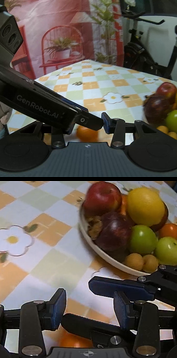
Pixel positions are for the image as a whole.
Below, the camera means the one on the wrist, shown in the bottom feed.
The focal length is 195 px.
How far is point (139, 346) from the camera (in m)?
0.06
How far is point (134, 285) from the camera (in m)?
0.16
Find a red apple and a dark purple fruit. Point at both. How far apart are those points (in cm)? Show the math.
Red apple: pixel (103, 198), depth ≈ 28.0 cm
Dark purple fruit: pixel (114, 234), depth ≈ 23.3 cm
Offset across the image ≈ 5.6 cm
Depth offset = 28.0 - 23.3 = 4.7 cm
Distance = √(offset across the image² + depth offset²) = √(5.6² + 4.7²) = 7.3 cm
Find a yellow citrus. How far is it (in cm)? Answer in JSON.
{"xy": [146, 206], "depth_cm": 26.7}
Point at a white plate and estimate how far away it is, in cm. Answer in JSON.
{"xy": [108, 257], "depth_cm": 24.0}
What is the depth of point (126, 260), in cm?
25.7
